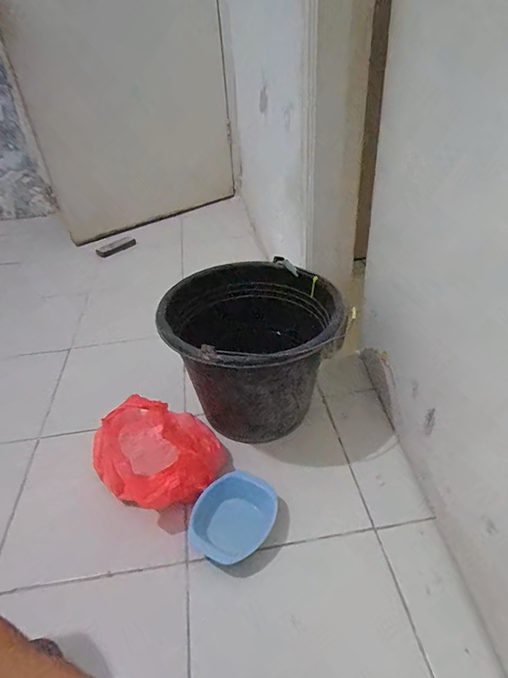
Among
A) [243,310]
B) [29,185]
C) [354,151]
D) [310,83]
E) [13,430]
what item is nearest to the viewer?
[310,83]

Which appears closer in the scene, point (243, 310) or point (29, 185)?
point (243, 310)

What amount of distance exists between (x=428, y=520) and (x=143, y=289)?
53.70 inches

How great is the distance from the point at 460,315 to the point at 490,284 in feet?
0.244

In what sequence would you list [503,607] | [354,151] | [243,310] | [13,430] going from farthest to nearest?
1. [13,430]
2. [243,310]
3. [354,151]
4. [503,607]

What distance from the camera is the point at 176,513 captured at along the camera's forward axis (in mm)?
685

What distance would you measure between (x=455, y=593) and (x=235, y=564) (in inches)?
12.47

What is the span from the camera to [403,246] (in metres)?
0.773

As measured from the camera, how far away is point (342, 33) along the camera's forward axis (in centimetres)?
62.4

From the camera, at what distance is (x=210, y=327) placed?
2.875 feet

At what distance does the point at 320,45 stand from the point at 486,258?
0.442 metres

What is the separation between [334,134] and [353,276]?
31.0 centimetres

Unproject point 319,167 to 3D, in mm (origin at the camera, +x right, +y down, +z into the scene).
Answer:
(121, -317, 756)

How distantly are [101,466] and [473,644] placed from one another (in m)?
0.608

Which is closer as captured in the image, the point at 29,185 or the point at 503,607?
the point at 503,607

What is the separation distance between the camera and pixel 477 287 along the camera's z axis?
727mm

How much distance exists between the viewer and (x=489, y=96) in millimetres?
571

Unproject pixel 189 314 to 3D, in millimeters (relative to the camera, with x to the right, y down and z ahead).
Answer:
(-133, -51, 838)

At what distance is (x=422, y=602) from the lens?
58.2 cm

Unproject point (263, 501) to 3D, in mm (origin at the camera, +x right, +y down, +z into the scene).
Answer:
(16, 261, 658)

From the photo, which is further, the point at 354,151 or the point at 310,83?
the point at 354,151

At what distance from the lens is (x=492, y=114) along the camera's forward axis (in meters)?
0.587

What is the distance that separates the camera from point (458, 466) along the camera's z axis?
0.697 meters
